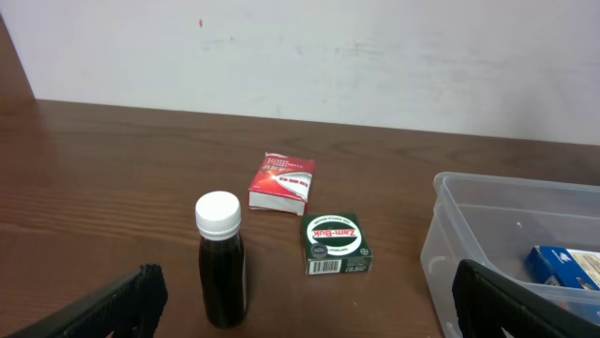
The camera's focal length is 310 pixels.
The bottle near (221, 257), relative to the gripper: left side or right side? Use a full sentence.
In the photo, the bottle near (221, 257) is found to the left of the gripper.
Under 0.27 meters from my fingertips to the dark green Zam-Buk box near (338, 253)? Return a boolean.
true
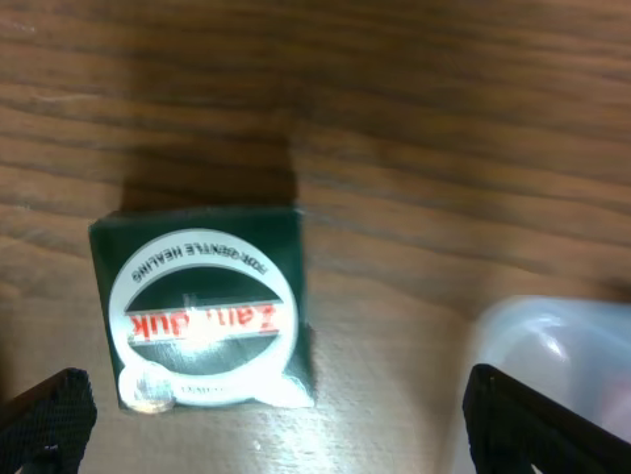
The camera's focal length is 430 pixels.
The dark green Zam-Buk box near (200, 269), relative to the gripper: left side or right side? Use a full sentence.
In the photo, the dark green Zam-Buk box near (200, 269) is found to the left of the gripper.
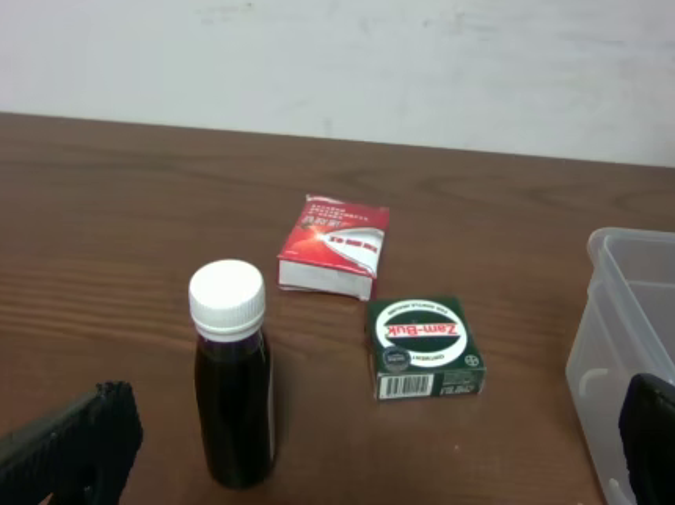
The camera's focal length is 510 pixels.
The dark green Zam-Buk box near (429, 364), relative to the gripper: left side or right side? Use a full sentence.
In the photo, the dark green Zam-Buk box near (429, 364) is found to the right of the gripper.
